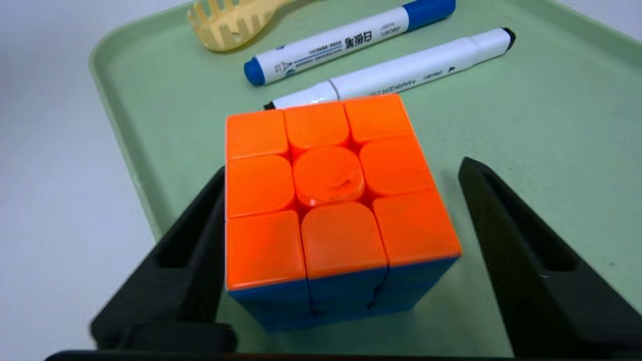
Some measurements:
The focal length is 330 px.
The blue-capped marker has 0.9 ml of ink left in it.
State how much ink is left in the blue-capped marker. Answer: 0.9 ml
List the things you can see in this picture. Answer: There is a puzzle cube, two markers, part of a yellowish slotted utensil, a green tray and the dark fingers of a gripper.
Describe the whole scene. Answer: A puzzle cube with an orange top and blue side sits between two dark gripper fingers, over a pale green tray. Behind it lie two white markers, one with a blue cap and one with black ends, and part of a yellowish slotted utensil. The tray rests on a pale surface.
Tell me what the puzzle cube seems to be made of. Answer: It seems to be made of smooth, glossy plastic.
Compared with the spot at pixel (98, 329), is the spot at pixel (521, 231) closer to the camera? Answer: no
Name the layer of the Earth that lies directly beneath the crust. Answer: The mantle
